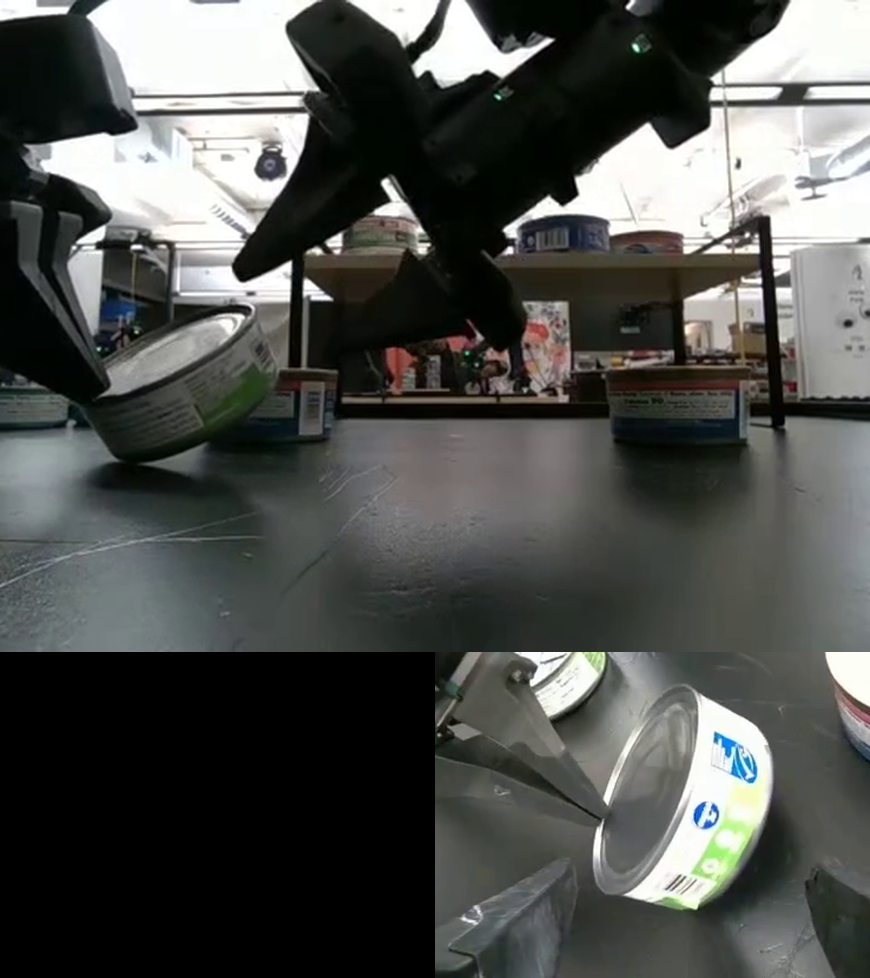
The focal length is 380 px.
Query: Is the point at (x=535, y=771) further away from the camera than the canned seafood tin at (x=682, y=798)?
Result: yes
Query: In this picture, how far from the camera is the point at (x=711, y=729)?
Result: 5.0 inches
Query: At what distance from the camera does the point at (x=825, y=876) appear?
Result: 3.7 inches
